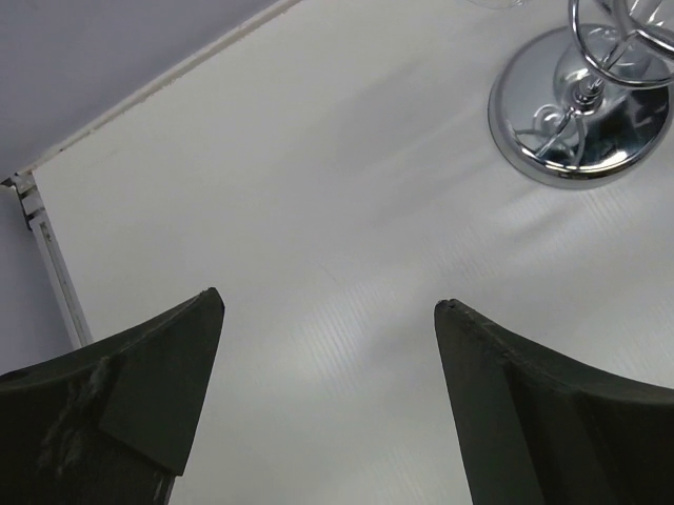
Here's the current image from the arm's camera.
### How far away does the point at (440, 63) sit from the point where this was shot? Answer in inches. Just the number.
15.7

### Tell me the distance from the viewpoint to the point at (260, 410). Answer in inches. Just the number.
15.2

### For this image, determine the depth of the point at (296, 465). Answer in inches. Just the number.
14.7

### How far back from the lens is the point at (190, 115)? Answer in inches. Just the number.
17.5

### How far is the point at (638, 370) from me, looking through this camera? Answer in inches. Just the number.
13.2

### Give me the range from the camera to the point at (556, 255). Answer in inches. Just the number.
14.1

